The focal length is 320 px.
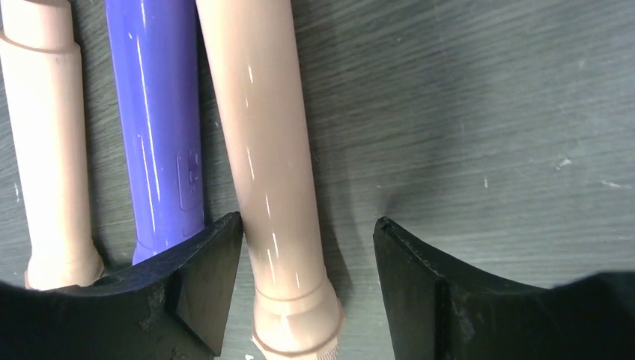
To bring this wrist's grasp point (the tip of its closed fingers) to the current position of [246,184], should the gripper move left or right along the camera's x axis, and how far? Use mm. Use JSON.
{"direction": "left", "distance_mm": 24}

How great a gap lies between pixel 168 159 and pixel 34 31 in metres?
0.083

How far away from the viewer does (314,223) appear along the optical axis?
14.6cm

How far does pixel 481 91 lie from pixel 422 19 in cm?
3.3

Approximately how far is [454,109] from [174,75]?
0.108 meters

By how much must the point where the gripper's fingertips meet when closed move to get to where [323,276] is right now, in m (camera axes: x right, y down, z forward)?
(0.008, 0.026, 0.006)

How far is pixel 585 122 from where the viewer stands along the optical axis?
0.108 m

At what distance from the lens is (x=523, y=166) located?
122 millimetres

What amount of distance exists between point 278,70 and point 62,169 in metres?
0.154

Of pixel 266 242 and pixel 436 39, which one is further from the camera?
pixel 266 242

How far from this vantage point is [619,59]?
98mm

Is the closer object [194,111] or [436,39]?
[436,39]

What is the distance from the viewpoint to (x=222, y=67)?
0.115 meters

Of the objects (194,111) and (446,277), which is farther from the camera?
(194,111)

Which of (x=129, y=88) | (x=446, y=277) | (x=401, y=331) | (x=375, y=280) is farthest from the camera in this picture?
(x=375, y=280)

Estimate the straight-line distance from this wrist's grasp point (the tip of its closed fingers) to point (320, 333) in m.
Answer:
0.053

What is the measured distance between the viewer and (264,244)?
139 millimetres

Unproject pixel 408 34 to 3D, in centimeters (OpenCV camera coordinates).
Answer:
(3.4, -5.3, 11.4)

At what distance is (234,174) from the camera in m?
0.134

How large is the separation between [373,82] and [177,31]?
0.076 m

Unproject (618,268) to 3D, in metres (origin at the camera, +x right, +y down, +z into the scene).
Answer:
(0.121, 0.034, 0.127)

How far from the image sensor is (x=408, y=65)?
0.391 ft

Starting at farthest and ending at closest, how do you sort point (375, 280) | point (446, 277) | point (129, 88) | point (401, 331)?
point (375, 280) → point (129, 88) → point (401, 331) → point (446, 277)

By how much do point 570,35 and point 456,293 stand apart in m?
0.091

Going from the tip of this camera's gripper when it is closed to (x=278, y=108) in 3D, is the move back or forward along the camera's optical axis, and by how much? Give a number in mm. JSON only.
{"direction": "back", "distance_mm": 30}

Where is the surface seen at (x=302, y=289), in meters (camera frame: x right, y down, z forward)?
(-0.005, 0.047, 0.147)

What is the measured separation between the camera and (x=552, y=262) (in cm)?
13.6
